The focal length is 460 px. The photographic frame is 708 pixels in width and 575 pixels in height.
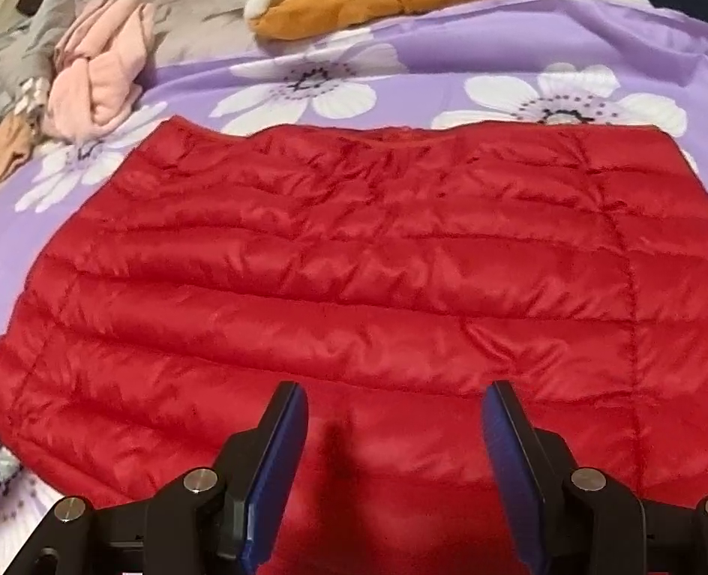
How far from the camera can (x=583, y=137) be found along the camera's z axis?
0.234 metres

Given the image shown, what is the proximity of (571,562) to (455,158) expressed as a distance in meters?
0.210

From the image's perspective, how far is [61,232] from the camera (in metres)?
0.281

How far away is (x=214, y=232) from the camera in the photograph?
210mm

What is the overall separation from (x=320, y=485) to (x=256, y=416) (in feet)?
0.112

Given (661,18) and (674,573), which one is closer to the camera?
(674,573)

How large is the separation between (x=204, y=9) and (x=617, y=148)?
80.5 cm

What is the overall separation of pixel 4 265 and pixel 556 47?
0.667 m

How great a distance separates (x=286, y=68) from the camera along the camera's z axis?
538 millimetres

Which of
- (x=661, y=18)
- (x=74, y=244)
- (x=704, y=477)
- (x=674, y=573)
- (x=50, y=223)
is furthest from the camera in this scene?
(x=50, y=223)

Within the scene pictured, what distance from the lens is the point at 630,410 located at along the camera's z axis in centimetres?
13.8

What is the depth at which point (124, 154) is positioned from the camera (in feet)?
1.709

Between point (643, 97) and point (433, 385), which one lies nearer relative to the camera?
point (433, 385)

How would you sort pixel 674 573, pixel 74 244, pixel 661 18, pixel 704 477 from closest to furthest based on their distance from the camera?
pixel 674 573
pixel 704 477
pixel 74 244
pixel 661 18

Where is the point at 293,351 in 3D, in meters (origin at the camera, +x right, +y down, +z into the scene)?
(-0.023, 0.024, 0.173)

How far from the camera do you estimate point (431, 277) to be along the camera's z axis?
0.177 meters

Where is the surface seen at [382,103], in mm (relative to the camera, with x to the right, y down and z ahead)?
(27, -192, 455)

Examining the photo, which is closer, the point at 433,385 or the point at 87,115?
the point at 433,385

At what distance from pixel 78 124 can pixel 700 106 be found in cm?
80.8

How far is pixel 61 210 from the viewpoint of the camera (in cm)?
47.7

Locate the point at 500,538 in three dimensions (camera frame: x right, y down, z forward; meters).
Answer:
(0.042, 0.076, 0.119)

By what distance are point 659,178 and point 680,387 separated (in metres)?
0.129

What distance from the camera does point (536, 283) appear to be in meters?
0.170
